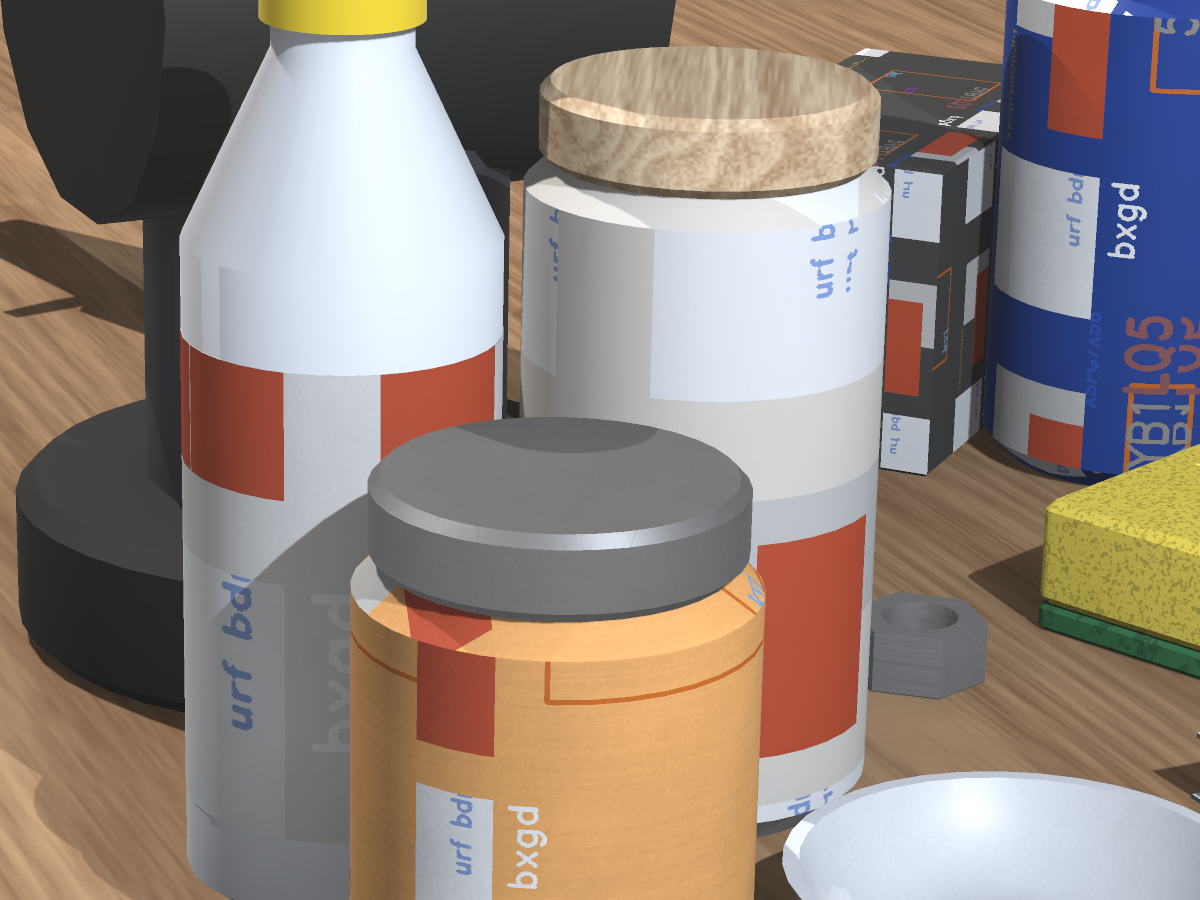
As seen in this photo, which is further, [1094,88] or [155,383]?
[1094,88]

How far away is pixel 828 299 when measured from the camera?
712 mm

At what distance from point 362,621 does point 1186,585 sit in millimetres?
252

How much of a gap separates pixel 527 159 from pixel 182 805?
0.512 feet

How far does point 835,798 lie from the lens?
0.750 meters

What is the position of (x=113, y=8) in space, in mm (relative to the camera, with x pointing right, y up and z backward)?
(-97, 88, -766)

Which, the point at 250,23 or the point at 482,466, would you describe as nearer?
the point at 482,466

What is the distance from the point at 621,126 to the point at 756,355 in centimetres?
4.9

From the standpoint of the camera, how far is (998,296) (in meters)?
0.958

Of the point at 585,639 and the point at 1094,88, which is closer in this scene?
the point at 585,639

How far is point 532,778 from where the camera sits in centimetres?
62.2

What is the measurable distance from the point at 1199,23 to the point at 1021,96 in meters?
0.051

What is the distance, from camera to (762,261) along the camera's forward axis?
2.304 ft

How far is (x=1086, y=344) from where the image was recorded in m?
0.935

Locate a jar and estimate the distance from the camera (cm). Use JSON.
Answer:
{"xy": [555, 668], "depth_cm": 61.6}

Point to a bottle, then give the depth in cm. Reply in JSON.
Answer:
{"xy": [301, 406], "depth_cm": 67.8}

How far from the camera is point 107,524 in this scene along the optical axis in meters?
0.806

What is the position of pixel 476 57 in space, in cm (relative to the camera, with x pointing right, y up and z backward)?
(-2.5, 7.9, -77.7)

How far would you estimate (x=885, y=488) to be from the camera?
94.7 cm
